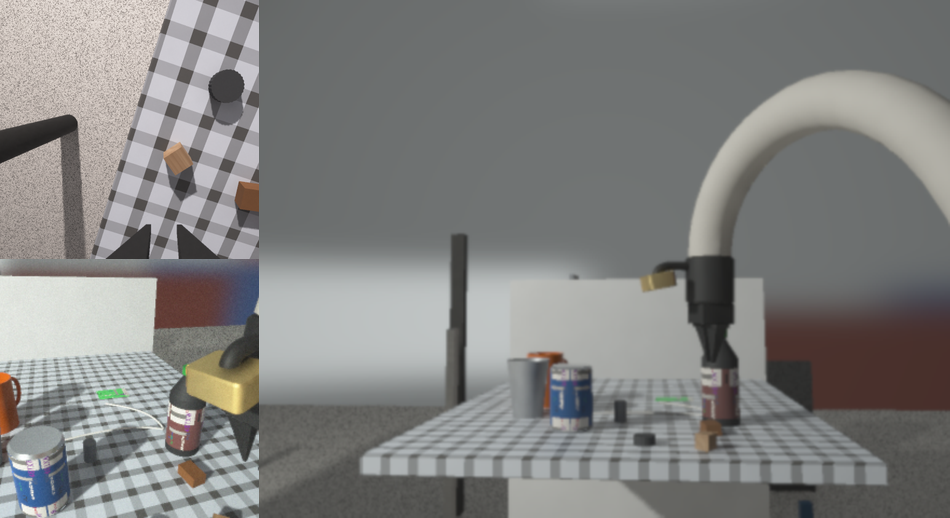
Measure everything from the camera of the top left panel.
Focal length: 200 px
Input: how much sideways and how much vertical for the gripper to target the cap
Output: 0.065 metres right; 0.082 metres up
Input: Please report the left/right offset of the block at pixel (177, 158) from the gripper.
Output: 0.015 metres right
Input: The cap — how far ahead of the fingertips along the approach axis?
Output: 0.115 metres
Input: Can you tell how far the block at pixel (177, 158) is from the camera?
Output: 0.220 metres
